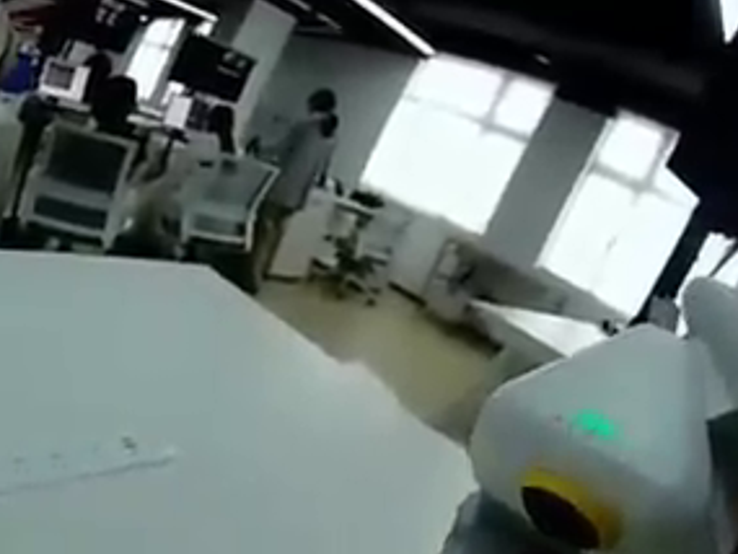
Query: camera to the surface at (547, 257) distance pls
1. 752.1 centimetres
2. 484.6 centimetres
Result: 2
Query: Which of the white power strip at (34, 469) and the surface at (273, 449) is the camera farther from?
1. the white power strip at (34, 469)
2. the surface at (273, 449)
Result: 2
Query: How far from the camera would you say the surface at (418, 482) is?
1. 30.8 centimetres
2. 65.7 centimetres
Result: 2
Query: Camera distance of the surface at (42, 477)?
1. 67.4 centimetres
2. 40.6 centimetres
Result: 2
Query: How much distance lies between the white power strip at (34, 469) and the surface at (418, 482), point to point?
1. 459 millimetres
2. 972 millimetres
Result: 1
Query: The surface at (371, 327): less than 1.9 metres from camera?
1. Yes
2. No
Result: 2
